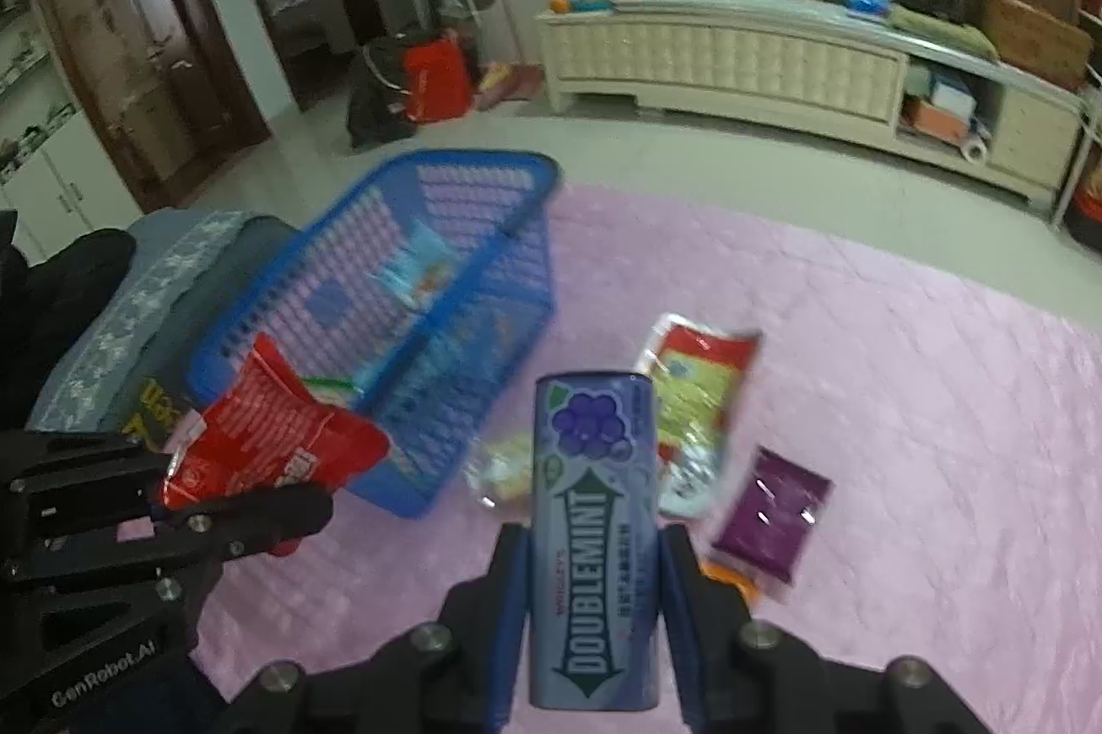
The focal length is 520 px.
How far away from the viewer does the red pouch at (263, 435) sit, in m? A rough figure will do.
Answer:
Roughly 0.15 meters
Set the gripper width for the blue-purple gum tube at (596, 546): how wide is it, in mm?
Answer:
Roughly 27 millimeters
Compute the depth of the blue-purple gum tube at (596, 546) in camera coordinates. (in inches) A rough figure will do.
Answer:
Roughly 4 inches
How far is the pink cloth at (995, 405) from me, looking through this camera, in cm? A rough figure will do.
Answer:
Roughly 31 centimeters
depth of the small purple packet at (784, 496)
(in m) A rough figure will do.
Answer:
Roughly 0.29 meters
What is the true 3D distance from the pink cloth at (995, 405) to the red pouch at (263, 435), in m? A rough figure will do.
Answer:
Roughly 0.45 meters
